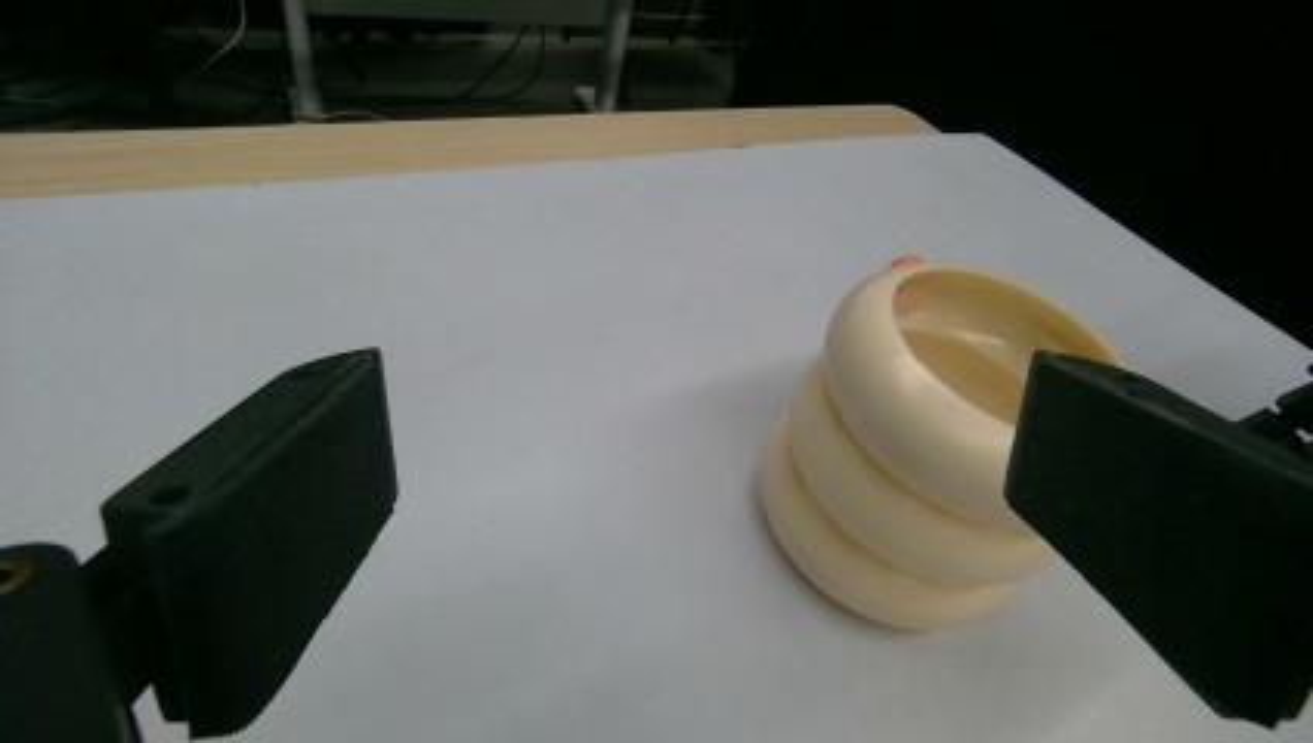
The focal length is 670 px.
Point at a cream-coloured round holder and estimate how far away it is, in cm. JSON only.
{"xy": [896, 524], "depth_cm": 20.3}
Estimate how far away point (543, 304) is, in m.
0.33
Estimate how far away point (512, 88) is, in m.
1.83
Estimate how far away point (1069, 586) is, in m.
0.27
